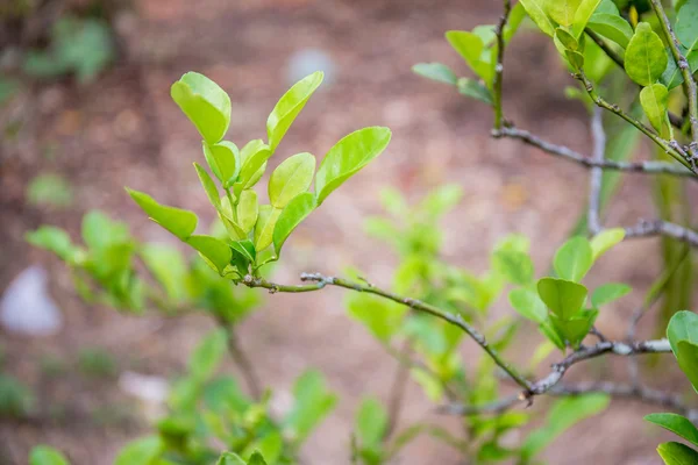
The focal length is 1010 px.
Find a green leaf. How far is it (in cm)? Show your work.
Location: (290, 107)
Edges: (269, 145), (317, 71)
Span in the image = √((317 − 269)² + (145 − 71)²) = 88 px
Real span ≈ 4.5 cm
Distance from the camera = focal length × real span ÷ span in the image = 1010 × 4.5 ÷ 88 = 51.6 cm
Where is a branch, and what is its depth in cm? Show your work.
Location: (398, 299)
Edges: (247, 276), (528, 383)
Span in the image = √((528 − 247)² + (383 − 276)²) = 301 px
Real span ≈ 16.3 cm
Distance from the camera = focal length × real span ÷ span in the image = 1010 × 16.3 ÷ 301 = 54.7 cm
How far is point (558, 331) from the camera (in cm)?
57.1
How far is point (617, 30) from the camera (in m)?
0.525
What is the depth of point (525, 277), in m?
0.630
